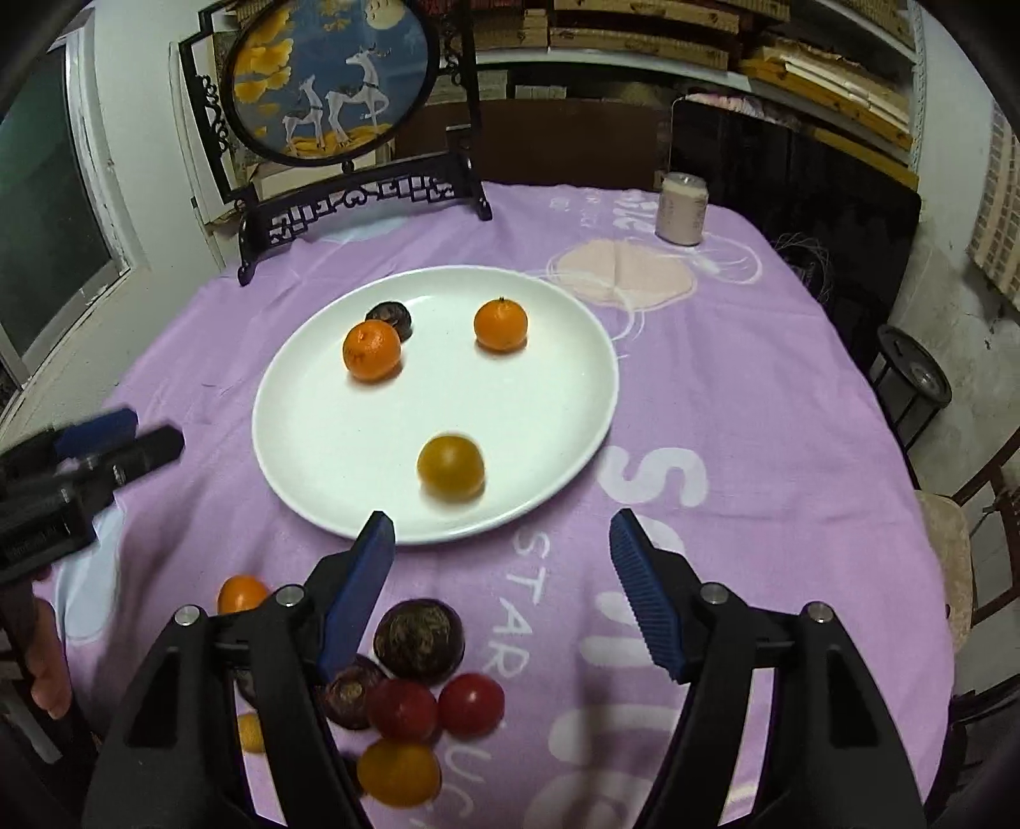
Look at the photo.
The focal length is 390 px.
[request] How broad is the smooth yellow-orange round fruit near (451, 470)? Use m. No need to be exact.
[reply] 0.04 m
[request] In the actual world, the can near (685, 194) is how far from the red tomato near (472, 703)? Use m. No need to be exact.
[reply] 0.53 m
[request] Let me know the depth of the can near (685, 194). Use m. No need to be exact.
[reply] 0.39 m
